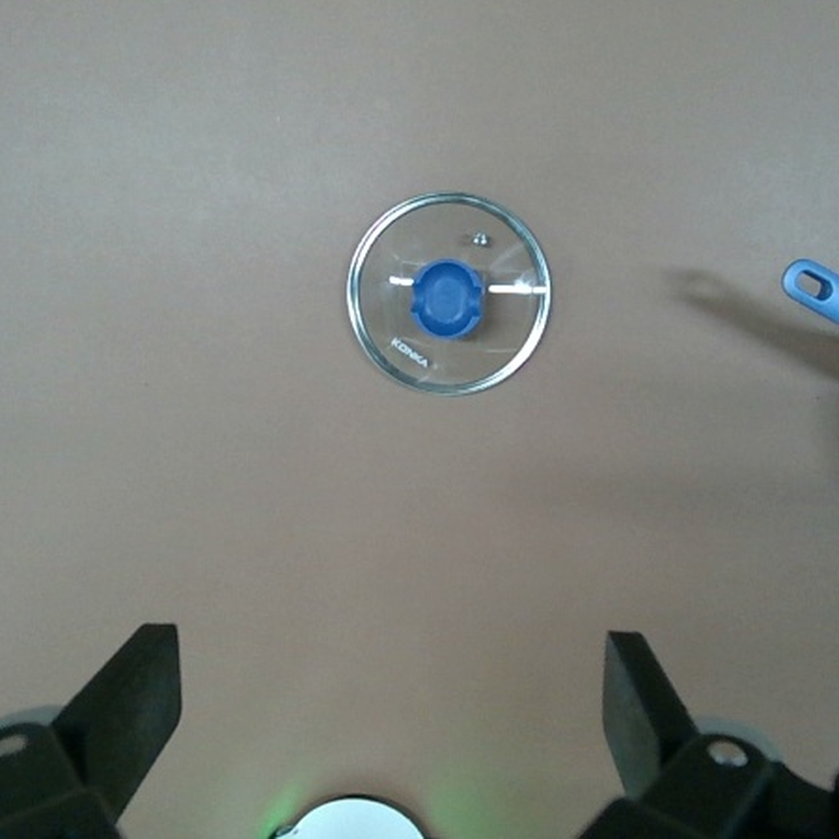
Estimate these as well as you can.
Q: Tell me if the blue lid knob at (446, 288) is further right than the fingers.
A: yes
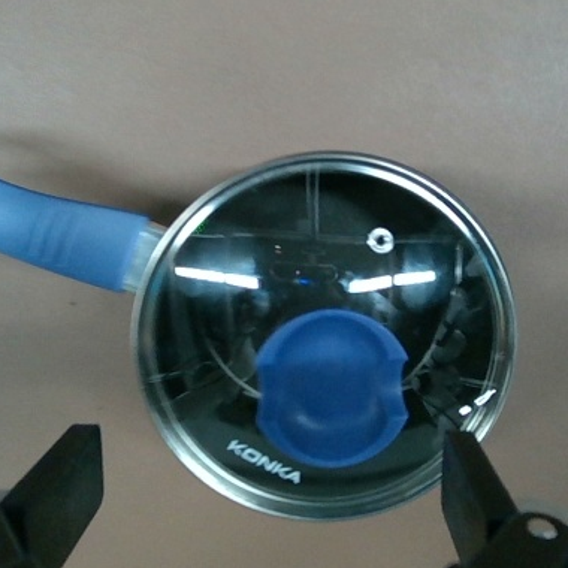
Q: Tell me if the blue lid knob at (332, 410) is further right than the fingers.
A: yes
